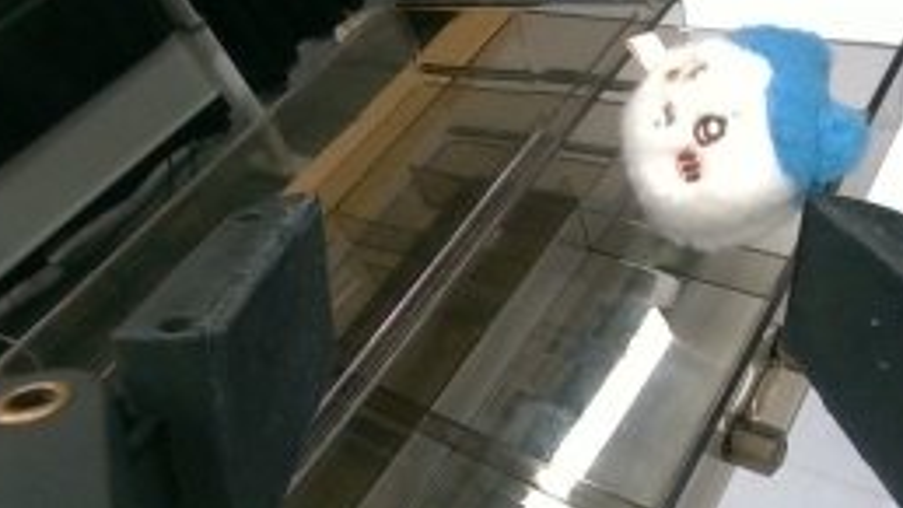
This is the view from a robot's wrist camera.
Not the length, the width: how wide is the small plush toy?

6 cm.

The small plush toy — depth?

18 cm.

